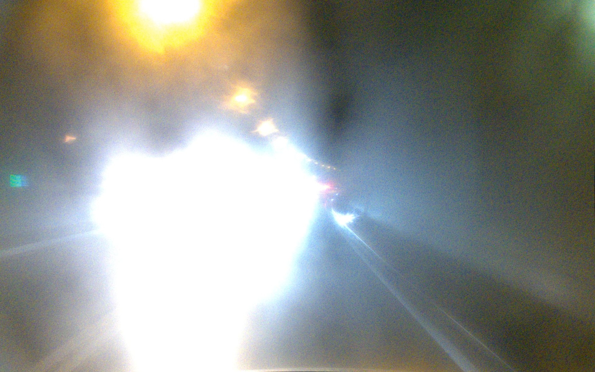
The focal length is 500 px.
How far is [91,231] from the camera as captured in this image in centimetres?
1370

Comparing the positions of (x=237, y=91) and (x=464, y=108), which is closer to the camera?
(x=464, y=108)

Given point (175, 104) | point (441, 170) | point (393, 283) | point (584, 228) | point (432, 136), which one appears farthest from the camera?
point (175, 104)

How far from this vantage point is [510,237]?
740cm

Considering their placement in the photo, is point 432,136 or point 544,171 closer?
point 544,171

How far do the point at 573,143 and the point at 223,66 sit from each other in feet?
36.5

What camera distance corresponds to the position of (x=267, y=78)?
58.1ft

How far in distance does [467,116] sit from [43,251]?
9274 millimetres

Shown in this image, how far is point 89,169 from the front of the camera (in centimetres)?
1751

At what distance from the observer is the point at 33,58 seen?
12.8 m

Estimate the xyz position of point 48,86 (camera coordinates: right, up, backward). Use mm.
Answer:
(-6986, 2546, -13788)

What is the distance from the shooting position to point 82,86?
15479 millimetres

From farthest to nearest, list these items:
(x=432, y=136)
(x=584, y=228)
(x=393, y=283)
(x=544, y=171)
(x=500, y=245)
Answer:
(x=432, y=136) > (x=393, y=283) > (x=500, y=245) > (x=544, y=171) > (x=584, y=228)

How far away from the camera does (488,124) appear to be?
27.0ft

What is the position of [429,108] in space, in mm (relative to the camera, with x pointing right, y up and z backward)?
(3029, 1697, -11890)

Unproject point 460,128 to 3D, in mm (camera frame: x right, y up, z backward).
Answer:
(3047, 1006, -9645)

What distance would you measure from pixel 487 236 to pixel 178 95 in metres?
15.4

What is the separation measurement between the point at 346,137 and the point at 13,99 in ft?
76.6

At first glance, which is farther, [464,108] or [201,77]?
[201,77]

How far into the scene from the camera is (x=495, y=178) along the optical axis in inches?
318

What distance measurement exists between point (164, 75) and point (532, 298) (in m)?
13.9

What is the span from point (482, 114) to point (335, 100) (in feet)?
43.2

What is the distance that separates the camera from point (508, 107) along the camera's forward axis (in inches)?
303
